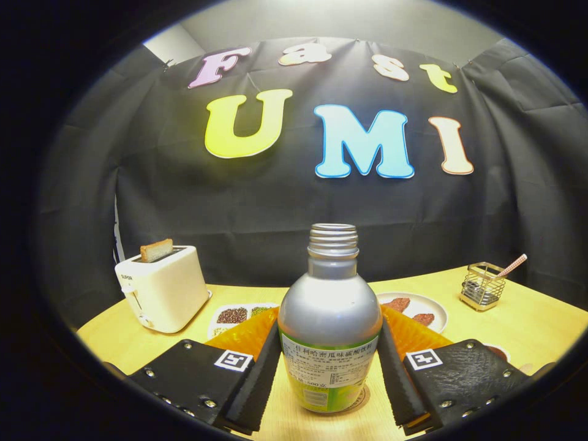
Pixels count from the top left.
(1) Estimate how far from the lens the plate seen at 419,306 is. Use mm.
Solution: About 326 mm.
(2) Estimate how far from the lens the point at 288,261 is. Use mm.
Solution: About 594 mm.
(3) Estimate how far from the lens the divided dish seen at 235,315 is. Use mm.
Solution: About 382 mm.
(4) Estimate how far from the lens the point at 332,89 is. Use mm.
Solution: About 558 mm.
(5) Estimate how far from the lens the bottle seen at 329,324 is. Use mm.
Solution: About 85 mm.
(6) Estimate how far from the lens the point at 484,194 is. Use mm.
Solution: About 538 mm.
